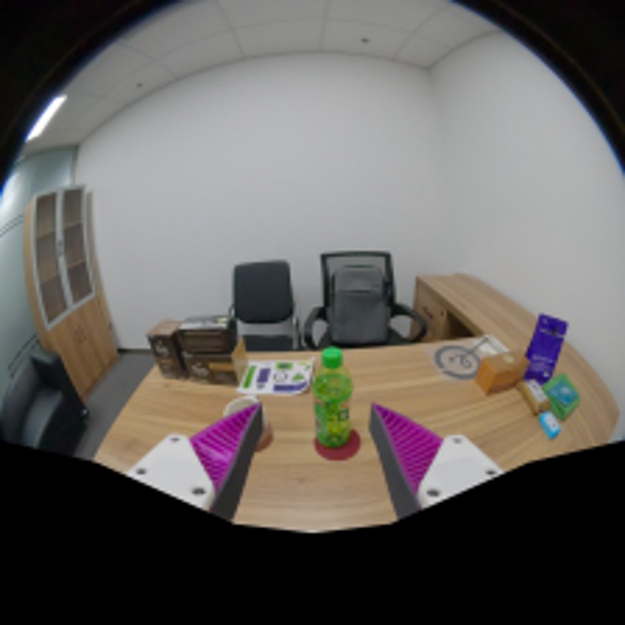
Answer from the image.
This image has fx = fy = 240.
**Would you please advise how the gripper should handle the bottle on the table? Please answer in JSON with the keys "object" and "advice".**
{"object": "bottle", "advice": "Grip it around the body with gentle, even pressure, keep it upright while lifting, and avoid squeezing hard enough to dent it."}

**Can you measure the dark brown box near 196,347 to the green bottle near 333,408?**
0.37 m

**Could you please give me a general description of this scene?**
The photo shows an office-like room with plain pale walls, a wooden desk and two dark chairs behind it. Several boxes and packages, a printed sheet and a drink bottle are arranged on the desk. A two-fingered gripper reaches in from the bottom of the view.

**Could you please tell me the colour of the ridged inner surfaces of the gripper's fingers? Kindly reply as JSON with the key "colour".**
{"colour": "magenta"}

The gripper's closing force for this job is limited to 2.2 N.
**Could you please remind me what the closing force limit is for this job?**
2.2 N

